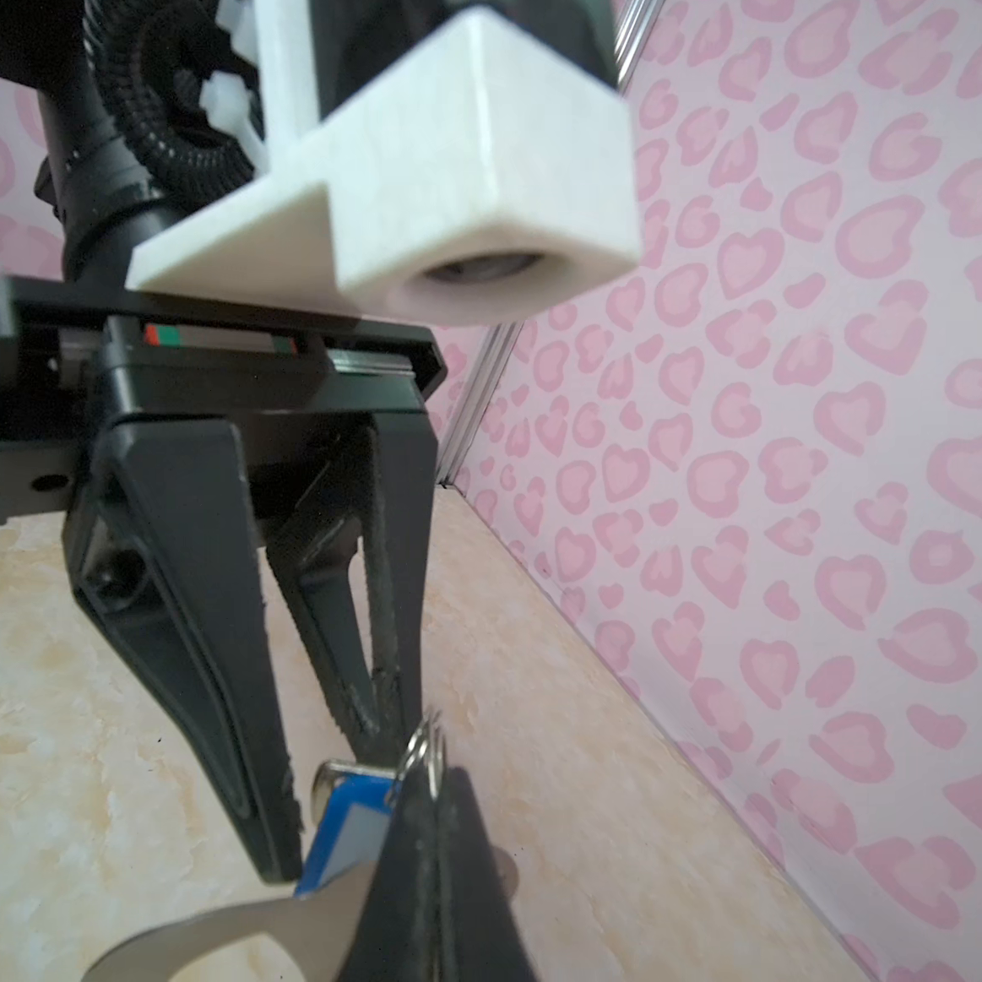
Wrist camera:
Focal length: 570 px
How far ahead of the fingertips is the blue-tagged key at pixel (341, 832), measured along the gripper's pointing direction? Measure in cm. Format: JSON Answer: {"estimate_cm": 1.0}
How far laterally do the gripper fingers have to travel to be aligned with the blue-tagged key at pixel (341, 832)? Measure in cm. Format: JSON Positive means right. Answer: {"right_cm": -1.7}
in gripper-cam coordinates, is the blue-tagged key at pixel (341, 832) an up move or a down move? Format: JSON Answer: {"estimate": "down"}
